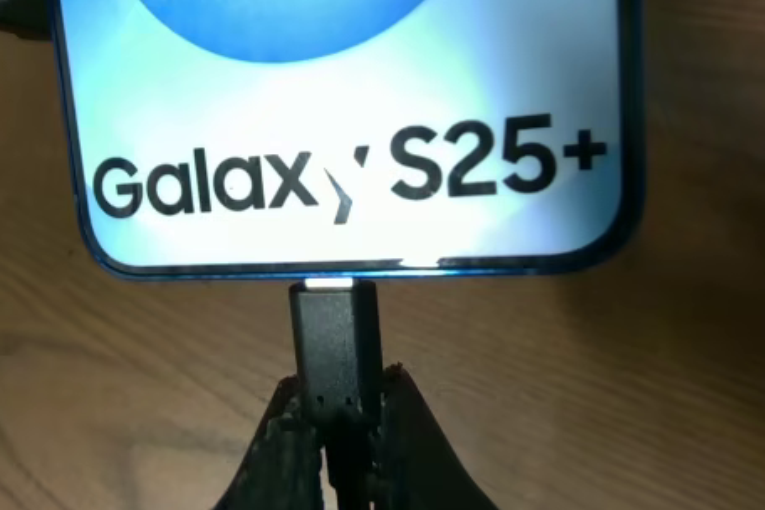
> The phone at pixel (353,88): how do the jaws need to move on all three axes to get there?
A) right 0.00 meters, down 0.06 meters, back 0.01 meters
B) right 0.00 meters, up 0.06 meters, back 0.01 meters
B
